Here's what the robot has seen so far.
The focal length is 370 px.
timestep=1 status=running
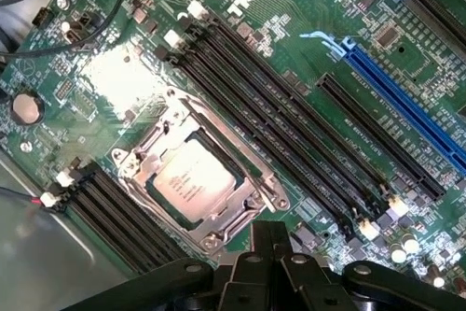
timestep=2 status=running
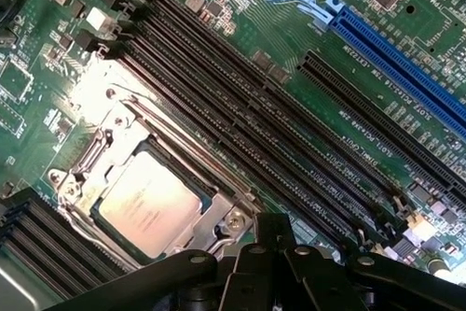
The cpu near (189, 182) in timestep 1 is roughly 3.8 cm across.
